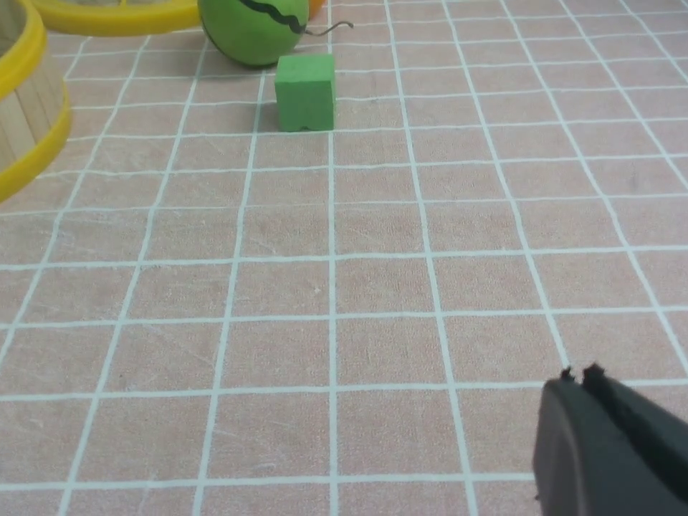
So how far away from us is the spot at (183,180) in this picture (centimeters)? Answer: I'd estimate 38.1 cm.
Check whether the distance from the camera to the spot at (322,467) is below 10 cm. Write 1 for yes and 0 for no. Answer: 0
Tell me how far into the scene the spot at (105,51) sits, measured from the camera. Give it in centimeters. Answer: I'd say 50.9 cm.
